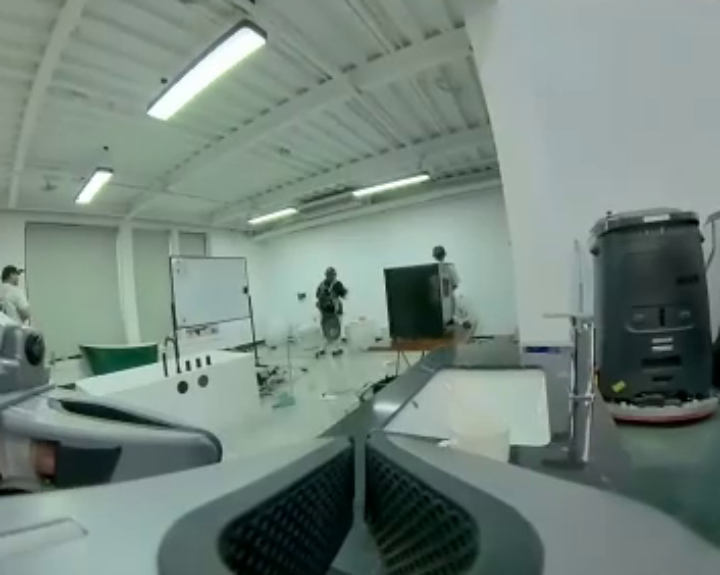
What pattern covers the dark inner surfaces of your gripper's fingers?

a grid-like textured pattern

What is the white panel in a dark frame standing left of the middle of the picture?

a whiteboard

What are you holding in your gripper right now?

nothing that can be seen

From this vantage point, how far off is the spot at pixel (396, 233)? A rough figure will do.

Approximately 4.7 m

